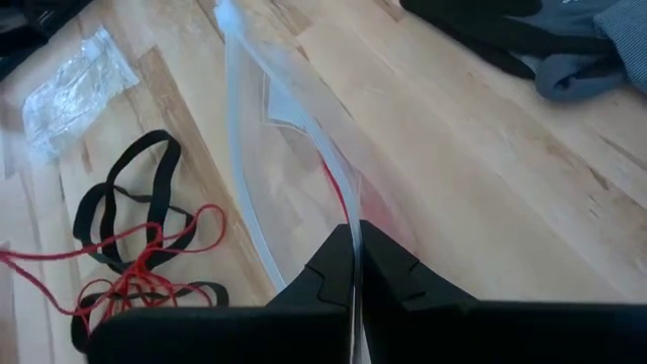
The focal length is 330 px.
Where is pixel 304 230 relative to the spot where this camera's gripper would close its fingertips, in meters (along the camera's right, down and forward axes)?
(-0.023, 0.019, 0.147)

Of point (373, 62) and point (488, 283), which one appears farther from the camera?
point (373, 62)

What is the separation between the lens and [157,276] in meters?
0.284

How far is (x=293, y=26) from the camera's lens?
33.1 cm

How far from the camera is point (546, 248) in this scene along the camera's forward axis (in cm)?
19.8

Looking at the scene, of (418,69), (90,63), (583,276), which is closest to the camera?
(583,276)

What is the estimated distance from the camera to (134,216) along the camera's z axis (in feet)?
1.060

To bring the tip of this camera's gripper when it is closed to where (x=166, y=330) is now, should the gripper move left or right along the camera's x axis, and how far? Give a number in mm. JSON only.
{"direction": "left", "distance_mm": 27}

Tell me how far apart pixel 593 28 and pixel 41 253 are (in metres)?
0.533

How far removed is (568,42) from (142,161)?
0.382m

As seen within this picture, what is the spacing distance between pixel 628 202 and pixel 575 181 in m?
0.027

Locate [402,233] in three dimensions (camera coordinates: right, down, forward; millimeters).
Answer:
(57, 36, 230)

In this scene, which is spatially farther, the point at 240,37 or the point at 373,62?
the point at 240,37

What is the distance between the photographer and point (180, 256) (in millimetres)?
289

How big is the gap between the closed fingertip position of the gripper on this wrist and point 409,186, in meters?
0.141

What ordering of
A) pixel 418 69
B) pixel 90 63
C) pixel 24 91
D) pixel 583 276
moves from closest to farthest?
1. pixel 583 276
2. pixel 418 69
3. pixel 90 63
4. pixel 24 91

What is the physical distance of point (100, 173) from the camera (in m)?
0.363

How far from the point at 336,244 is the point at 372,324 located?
0.84 inches

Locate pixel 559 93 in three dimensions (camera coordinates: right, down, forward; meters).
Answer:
(0.153, -0.057, 0.209)

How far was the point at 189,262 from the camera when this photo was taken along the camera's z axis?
0.283m

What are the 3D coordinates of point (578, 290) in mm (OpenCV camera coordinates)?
(147, 62, 185)

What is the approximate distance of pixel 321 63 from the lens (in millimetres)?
303

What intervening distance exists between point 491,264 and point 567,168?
0.078 metres

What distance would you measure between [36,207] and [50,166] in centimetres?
5.3

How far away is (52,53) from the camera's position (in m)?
0.487

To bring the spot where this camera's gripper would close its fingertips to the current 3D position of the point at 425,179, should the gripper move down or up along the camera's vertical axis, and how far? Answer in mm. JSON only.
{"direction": "up", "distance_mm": 20}

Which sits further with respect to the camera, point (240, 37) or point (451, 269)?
point (240, 37)
